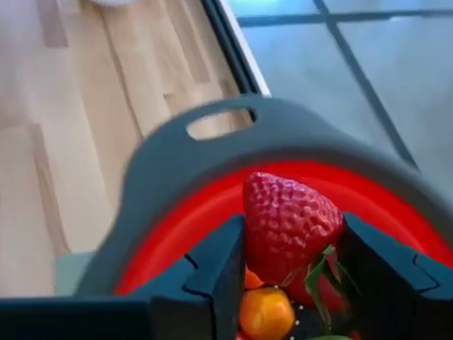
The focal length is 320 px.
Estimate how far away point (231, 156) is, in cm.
14.3
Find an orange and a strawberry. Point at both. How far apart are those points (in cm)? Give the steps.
Orange: pixel (267, 313), depth ~ 16.2 cm
Strawberry: pixel (293, 219), depth ~ 9.5 cm
Gap across the image ~ 5.7 cm
Depth gap = 16.2 - 9.5 = 6.7 cm
Straight-line distance = sqrt(gap across the image**2 + depth gap**2) = sqrt(5.7**2 + 6.7**2) = 8.8 cm
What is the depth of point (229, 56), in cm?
43.9
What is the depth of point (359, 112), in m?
1.642
